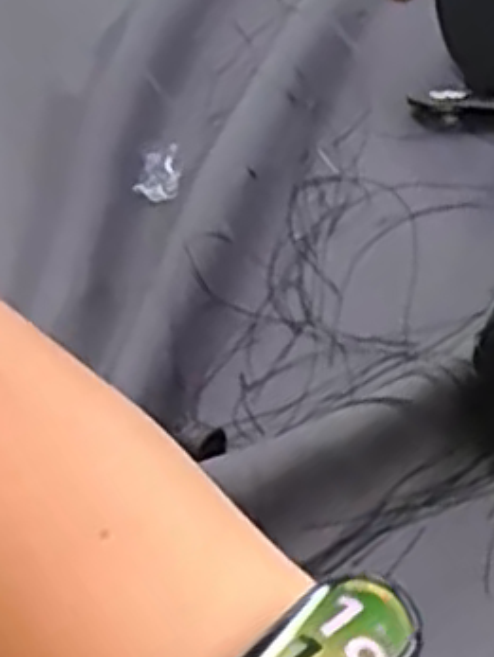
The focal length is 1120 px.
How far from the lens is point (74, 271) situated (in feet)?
1.352

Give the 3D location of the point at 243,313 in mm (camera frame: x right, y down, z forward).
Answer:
(-1, -5, 394)

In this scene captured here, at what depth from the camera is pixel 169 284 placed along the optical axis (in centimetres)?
37.9

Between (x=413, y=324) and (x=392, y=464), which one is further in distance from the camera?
(x=413, y=324)

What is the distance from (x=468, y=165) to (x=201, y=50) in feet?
0.471

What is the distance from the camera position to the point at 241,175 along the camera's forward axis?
1.402ft

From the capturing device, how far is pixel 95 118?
464 millimetres

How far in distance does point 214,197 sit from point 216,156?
1.05 inches

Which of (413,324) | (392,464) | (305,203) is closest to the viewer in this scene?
(392,464)

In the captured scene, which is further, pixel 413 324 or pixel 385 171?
pixel 385 171

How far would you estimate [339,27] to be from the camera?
507 mm

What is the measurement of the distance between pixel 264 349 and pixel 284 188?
79 millimetres

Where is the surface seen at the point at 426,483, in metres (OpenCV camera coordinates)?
(0.055, 0.047, 0.340)

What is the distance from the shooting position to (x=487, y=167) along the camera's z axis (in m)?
0.437

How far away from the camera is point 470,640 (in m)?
0.295

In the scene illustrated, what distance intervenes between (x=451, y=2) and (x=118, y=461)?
327 millimetres

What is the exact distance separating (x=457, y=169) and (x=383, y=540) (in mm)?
171

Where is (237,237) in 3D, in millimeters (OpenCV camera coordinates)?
(-3, -33, 411)

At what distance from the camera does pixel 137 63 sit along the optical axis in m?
0.489

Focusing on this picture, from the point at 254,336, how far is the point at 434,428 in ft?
0.259

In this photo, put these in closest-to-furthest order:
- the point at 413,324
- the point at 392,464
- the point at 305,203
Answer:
1. the point at 392,464
2. the point at 413,324
3. the point at 305,203

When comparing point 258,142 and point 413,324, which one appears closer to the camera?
point 413,324

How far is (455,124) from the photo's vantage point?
0.463 meters
